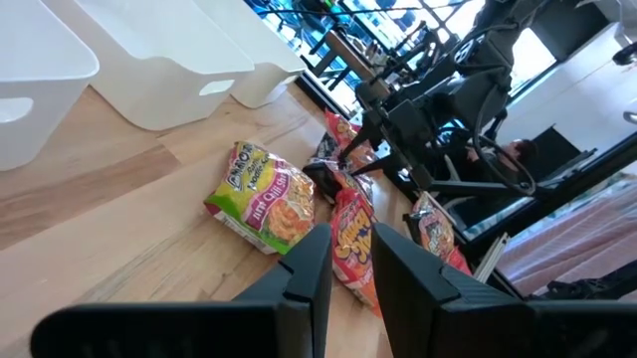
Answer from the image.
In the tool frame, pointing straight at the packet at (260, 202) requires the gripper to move down.
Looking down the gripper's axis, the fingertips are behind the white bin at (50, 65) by 11.6 centimeters.
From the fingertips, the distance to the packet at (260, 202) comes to 19.2 centimeters.
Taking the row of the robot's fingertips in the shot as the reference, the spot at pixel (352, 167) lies above it.
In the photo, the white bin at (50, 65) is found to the left of the gripper.
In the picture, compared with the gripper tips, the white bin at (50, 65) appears higher.
